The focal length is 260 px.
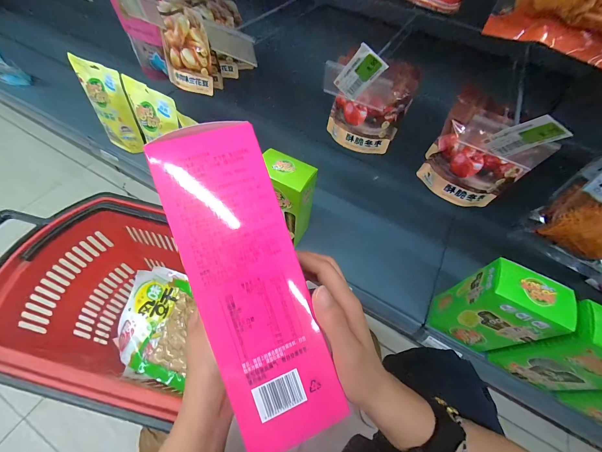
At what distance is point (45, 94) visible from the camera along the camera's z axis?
37.96 inches

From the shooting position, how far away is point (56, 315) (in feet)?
1.68

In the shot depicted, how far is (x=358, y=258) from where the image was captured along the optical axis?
0.85m

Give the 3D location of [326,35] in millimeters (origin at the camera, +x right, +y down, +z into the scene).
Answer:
(60, -450, 608)

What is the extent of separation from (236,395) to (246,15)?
73.7 cm

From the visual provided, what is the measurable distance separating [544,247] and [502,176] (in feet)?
0.76

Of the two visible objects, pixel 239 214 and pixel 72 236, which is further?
pixel 72 236

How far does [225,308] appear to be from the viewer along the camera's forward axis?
0.608 ft

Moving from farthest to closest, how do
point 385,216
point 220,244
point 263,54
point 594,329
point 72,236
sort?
point 385,216, point 263,54, point 72,236, point 594,329, point 220,244

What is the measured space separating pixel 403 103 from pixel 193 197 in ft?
1.43

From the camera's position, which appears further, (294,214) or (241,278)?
(294,214)

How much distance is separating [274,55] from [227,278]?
0.67 meters

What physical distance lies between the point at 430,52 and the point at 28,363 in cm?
88.9

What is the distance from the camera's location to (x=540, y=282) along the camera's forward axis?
0.43 meters

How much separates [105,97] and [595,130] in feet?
3.51

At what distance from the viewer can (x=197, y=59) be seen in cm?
55.4

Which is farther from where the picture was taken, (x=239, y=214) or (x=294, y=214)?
(x=294, y=214)

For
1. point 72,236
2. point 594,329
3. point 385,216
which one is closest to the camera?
point 594,329

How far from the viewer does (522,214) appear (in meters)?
0.56

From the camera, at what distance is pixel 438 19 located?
488 millimetres

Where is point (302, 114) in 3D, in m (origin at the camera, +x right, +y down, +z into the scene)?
(0.004, -0.325, 0.753)

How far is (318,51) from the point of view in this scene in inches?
25.12

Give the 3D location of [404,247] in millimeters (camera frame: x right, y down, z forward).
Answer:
(313, 64, 780)
